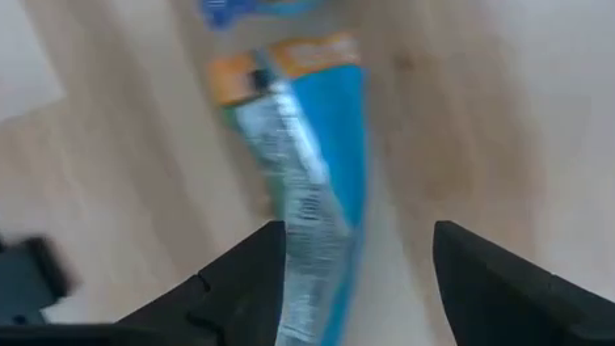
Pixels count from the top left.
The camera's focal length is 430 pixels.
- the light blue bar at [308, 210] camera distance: 10 centimetres
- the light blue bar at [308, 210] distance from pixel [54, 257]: 10 centimetres
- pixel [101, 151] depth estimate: 13 centimetres
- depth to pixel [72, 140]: 13 centimetres
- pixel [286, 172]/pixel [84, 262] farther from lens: pixel [84, 262]
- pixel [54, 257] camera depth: 15 centimetres
